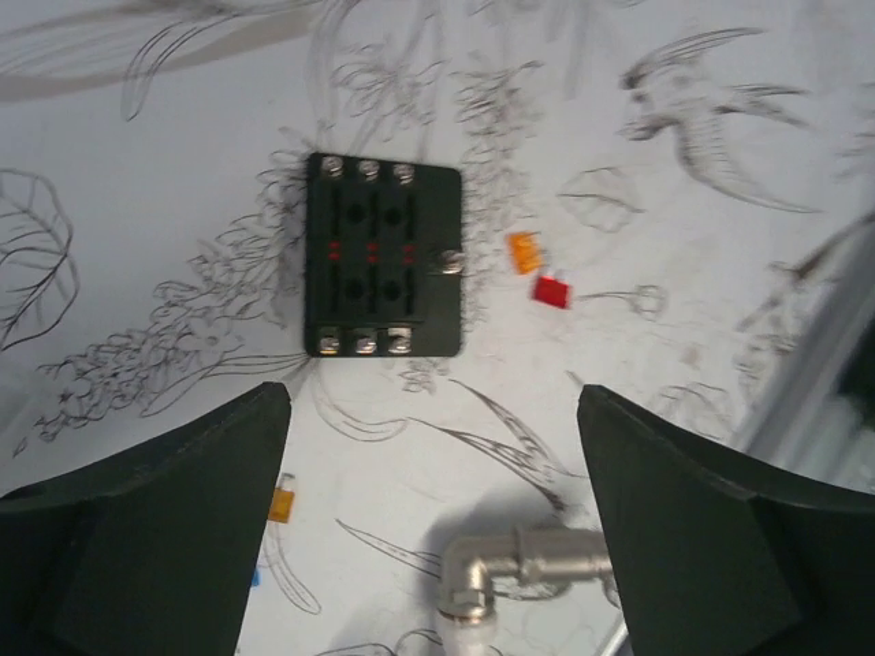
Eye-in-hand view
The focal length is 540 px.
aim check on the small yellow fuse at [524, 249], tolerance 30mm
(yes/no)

No.

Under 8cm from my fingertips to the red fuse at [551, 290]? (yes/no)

No.

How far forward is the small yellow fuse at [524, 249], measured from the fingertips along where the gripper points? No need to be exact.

11cm or so.

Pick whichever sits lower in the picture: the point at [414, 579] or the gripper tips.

The point at [414, 579] is lower in the picture.

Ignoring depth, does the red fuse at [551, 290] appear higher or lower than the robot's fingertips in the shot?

In the shot, the red fuse at [551, 290] appears higher than the robot's fingertips.

